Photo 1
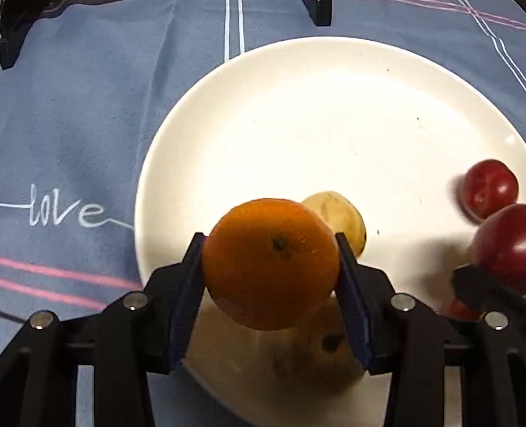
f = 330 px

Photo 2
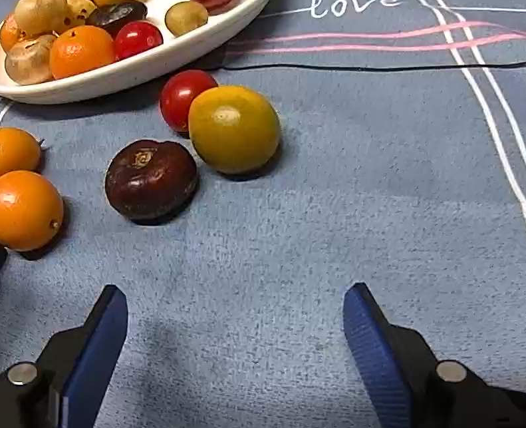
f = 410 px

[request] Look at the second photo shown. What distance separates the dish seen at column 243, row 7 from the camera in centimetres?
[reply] The range from the camera to the dish seen at column 243, row 7 is 21.3 centimeters.
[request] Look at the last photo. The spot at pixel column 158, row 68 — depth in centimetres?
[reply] The spot at pixel column 158, row 68 has a depth from the camera of 21.0 centimeters.
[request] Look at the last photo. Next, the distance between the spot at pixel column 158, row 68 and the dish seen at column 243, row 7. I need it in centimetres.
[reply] The distance of the spot at pixel column 158, row 68 from the dish seen at column 243, row 7 is about 6.1 centimeters.
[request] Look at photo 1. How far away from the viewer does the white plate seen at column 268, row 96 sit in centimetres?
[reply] The white plate seen at column 268, row 96 has a depth from the camera of 20.0 centimeters.
